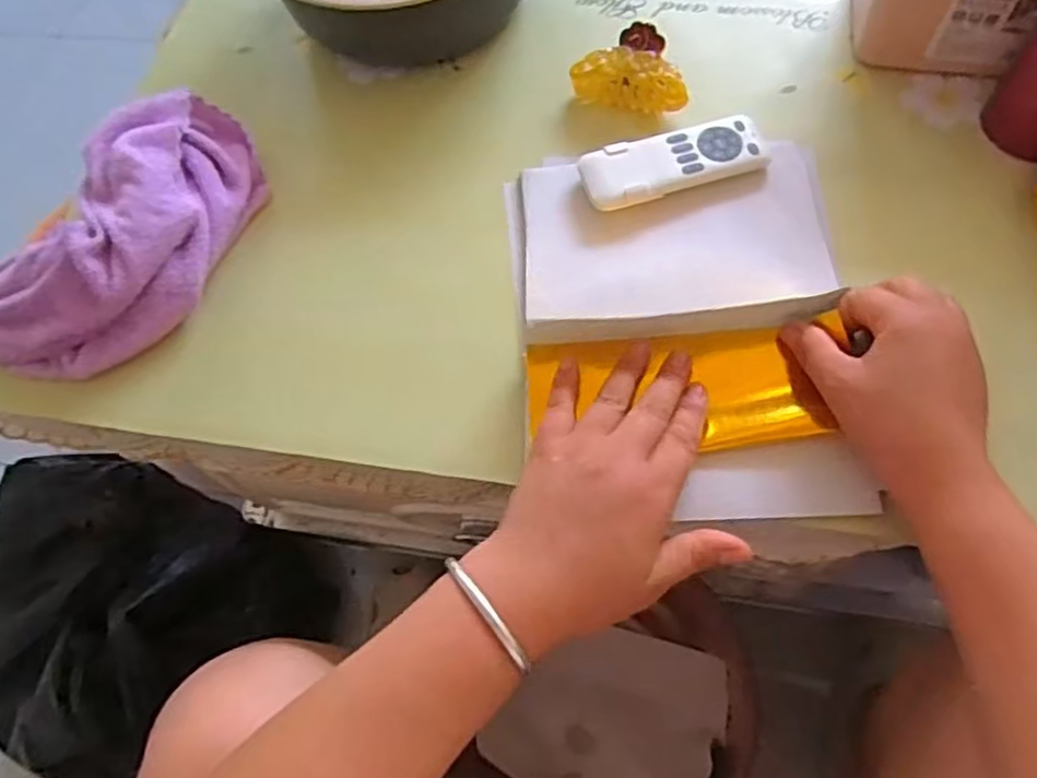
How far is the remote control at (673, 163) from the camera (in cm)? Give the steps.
Opposite edges: (582, 187), (764, 142)
Actual size parallel to the image plane ~ 12.6 cm
Apparent size = sqrt((764 - 582)**2 + (187 - 142)**2) = 187 px
Focal length ~ 720 px
Distance = focal length * actual size / apparent size = 720 * 12.6 / 187 = 48.5 cm
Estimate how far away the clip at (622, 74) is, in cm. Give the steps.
Opposite edges: (569, 75), (681, 75)
Actual size parallel to the image plane ~ 8.1 cm
Apparent size = 681 - 569 = 112 px
Distance = focal length * actual size / apparent size = 720 * 8.1 / 112 = 52.1 cm
